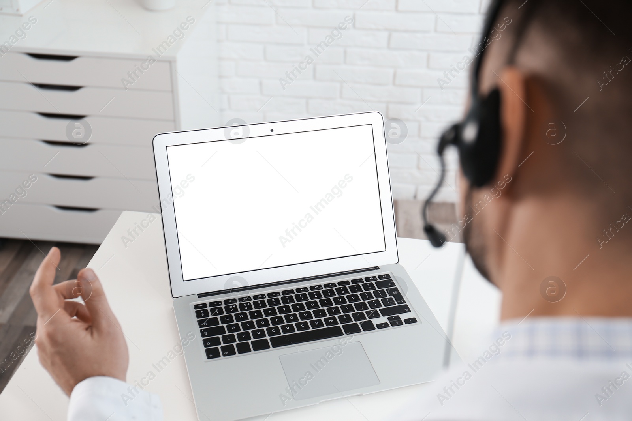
How far does the laptop hinge seen at (287, 281) extend at its longest? Report lengths in m. Leave out the unit. -> 0.25
Which spans more at its longest, the black keyboard key seen at (306, 336) or the laptop keyboard seen at (300, 315)? -> laptop keyboard
How long is the laptop screen bezel seen at (289, 269) in actual size? Report lengths in m. Leave out the unit. -> 0.32
